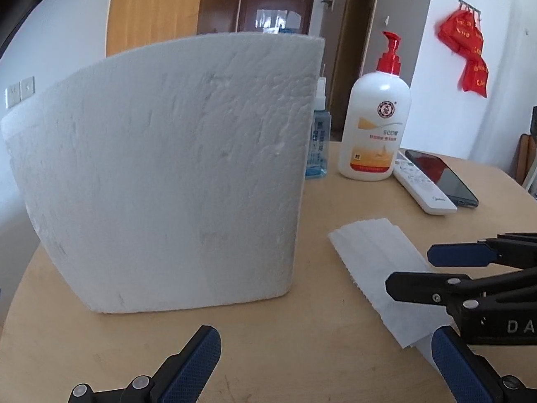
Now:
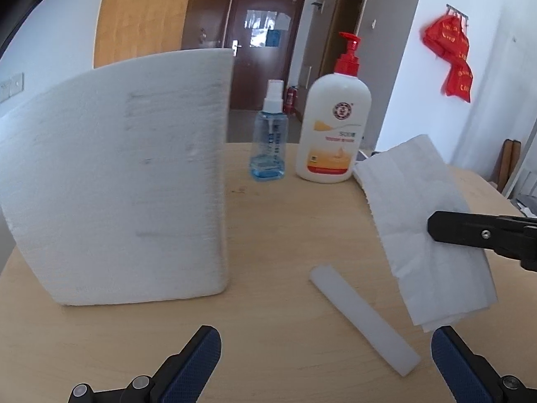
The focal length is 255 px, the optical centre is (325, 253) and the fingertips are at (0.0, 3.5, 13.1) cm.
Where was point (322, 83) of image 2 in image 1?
[364, 81]
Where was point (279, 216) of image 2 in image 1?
[329, 215]
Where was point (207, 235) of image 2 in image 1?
[282, 235]
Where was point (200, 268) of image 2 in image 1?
[266, 271]
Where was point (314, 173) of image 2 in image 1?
[357, 171]
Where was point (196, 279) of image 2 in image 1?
[260, 282]
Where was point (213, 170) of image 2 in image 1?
[298, 166]
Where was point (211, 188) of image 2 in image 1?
[293, 186]
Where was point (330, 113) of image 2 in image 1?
[374, 112]
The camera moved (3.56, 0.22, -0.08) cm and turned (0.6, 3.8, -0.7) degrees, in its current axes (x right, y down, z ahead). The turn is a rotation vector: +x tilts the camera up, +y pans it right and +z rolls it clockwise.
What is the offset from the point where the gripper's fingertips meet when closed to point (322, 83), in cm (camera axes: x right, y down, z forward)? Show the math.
Match in image 1: (364, 81)
Lens distortion: too large to triangulate
Depth ≈ 24.5 cm
Right of the camera ≈ -0.3 cm
Down from the camera ≈ -19.6 cm
Offset = (right, down, depth) − fingertips = (-0.3, -19.6, 24.5) − (0.0, 3.5, 13.1) = (-0.3, -23.1, 11.4) cm
Is that point where the fingertips would close? no
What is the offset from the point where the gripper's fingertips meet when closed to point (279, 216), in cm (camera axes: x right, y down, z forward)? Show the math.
Match in image 1: (329, 215)
Lens distortion: small
Corrected for the turn = (329, 215) rotated by (-0.6, -3.8, 0.7) degrees = (313, 218)
Parallax in x = 313 − 279 = 34 px
Pixels from centre = 313 − 325 = -12 px
Depth = (focal length × move right − pixels from centre × move ahead) ÷ parallax = (255 × 3.56 − (-12) × (-0.08)) ÷ 34 = (907.8 − 0.96) ÷ 34 = 906.84 ÷ 34 = 26.7 cm
Right of the camera ≈ -4.9 cm
Down from the camera ≈ -4.0 cm
Offset = (right, down, depth) − fingertips = (-4.9, -4.0, 26.7) − (0.0, 3.5, 13.1) = (-4.9, -7.5, 13.6) cm
Is that point where the fingertips would close? no
